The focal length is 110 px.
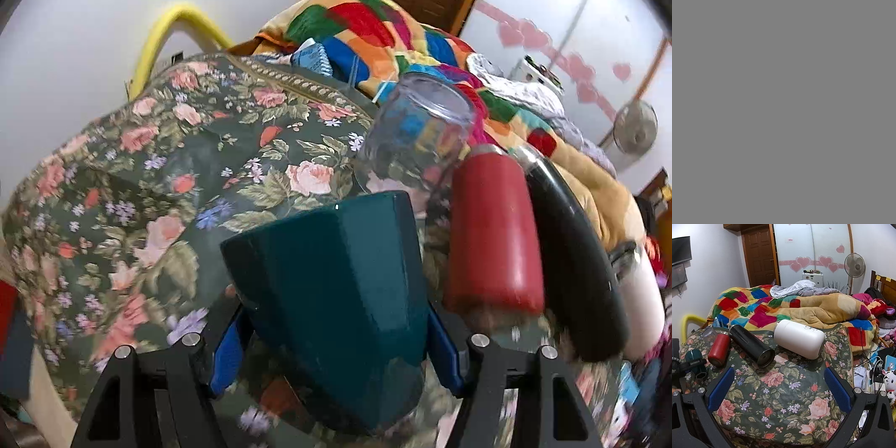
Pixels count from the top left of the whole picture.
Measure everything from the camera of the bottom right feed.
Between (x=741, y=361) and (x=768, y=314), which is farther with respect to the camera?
(x=768, y=314)

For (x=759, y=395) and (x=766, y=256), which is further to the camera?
(x=766, y=256)

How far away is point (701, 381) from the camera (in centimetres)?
25.9

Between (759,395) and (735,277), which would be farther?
(735,277)

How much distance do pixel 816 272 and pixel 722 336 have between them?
1820mm

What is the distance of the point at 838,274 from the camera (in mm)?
1661

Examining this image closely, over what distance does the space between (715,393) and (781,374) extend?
220mm

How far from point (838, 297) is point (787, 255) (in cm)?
169.5

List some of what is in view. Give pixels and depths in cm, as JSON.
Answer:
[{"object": "patchwork quilt", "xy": [774, 310], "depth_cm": 72.6}, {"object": "red bottle", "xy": [719, 350], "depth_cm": 29.5}, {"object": "black flask", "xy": [752, 344], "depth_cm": 28.2}, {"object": "white bottle", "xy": [798, 338], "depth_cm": 27.1}, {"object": "floral cloth", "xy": [778, 400], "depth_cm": 22.2}]

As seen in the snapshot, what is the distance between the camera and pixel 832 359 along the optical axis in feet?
1.07

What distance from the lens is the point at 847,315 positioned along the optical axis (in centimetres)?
55.1

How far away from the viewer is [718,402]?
6.9 cm

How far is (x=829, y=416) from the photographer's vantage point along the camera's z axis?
175 mm

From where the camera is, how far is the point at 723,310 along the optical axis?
2.304 feet

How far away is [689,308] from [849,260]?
2.42 m

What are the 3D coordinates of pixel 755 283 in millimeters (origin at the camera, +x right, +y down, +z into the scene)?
(-789, -1475, 2630)

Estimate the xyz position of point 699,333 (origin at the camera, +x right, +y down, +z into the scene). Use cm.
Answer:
(-65.1, -1.9, 63.4)

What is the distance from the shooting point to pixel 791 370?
28.2 centimetres
